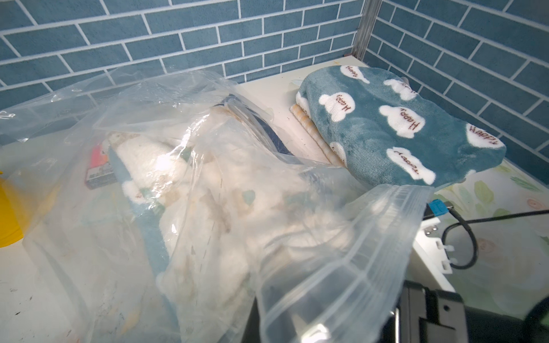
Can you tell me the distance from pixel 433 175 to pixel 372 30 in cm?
56.6

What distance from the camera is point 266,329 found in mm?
67

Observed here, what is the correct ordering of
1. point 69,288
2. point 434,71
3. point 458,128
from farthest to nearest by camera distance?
point 434,71 > point 458,128 > point 69,288

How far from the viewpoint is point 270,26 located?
1.676 feet

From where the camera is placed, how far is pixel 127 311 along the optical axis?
0.255 metres

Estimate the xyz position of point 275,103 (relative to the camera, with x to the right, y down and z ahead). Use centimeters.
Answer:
(1.5, -19.0, 50.0)

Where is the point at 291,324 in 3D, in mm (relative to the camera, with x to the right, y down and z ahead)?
(9, 52, 75)

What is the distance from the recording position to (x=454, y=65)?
1.521 feet

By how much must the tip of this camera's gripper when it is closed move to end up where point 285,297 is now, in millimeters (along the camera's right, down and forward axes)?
(7, -1, -8)

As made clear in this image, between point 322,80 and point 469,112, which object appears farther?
point 469,112

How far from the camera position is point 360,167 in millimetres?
310

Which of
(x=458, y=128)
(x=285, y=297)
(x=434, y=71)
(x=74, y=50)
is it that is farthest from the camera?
(x=434, y=71)

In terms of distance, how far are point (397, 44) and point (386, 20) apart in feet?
0.243

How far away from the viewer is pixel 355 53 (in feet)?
2.186

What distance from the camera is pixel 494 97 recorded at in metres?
0.423

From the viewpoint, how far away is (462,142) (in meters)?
0.306

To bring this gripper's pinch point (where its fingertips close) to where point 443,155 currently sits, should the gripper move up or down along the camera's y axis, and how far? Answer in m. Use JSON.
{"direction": "up", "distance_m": 0.089}

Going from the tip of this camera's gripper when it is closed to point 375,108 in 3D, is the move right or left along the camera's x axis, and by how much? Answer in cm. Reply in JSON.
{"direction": "right", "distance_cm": 19.4}

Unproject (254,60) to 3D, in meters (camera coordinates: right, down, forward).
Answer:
(-0.045, -0.326, 0.553)

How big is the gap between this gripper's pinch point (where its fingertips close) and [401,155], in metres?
0.289

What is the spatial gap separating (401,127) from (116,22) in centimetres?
57.6

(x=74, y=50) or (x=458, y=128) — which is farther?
(x=74, y=50)

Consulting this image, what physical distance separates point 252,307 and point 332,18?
0.721 meters

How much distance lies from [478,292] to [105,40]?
2.518ft

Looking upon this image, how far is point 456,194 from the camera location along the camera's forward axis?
35.6cm

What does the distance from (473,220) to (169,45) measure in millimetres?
696

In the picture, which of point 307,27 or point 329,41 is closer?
point 307,27
